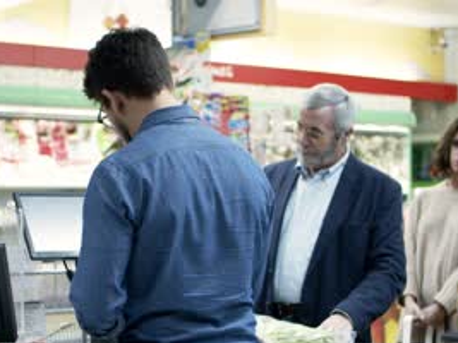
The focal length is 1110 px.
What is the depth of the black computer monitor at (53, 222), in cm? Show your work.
Edge pixels: (13, 198), (83, 198)
Real size ≈ 20.8 cm
Size in the image = 83 − 13 = 70 px
Depth = focal length × real size / size in the image = 1110 × 20.8 / 70 = 329.8 cm
